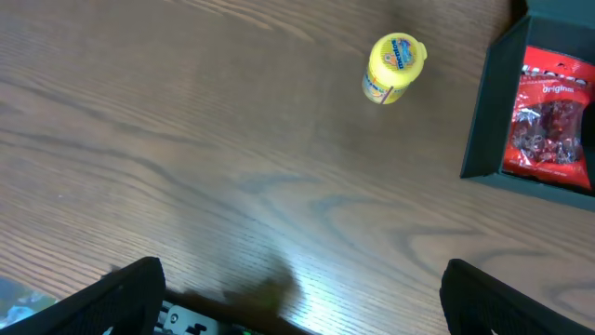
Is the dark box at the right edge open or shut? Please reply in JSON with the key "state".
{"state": "open"}
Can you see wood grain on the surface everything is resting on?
Yes, the surface shows clear wood grain.
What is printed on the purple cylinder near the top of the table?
It's yellow, not purple.
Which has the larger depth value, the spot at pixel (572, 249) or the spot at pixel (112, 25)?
the spot at pixel (112, 25)
